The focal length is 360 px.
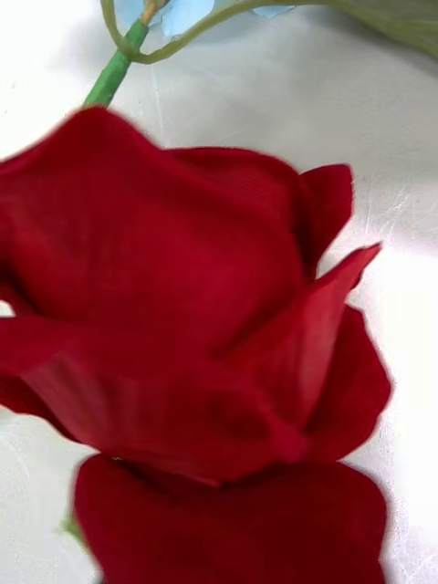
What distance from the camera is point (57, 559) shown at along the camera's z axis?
0.114m

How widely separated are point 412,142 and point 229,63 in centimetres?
6.1

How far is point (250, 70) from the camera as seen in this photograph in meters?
0.111

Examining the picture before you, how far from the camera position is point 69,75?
124 mm

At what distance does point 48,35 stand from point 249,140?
84 millimetres

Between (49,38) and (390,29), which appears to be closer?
(390,29)

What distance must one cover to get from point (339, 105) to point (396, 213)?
36mm

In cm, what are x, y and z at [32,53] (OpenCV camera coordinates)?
(-6.5, -8.6, 12.7)

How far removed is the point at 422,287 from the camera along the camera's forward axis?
0.099m

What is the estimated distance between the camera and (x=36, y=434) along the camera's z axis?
119 millimetres

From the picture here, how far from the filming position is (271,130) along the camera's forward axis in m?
0.109

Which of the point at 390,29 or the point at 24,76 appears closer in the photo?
the point at 390,29

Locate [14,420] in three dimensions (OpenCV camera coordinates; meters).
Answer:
(-0.068, 0.043, 0.120)

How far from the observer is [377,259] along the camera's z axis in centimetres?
10.2

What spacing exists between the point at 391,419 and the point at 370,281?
39mm

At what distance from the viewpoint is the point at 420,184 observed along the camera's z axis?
10.1 cm

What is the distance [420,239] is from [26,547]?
155 millimetres

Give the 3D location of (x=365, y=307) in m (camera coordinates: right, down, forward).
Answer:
(0.043, 0.004, 0.102)

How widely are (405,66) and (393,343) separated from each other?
80 mm

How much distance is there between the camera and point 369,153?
0.340 ft

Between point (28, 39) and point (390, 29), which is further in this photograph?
point (28, 39)
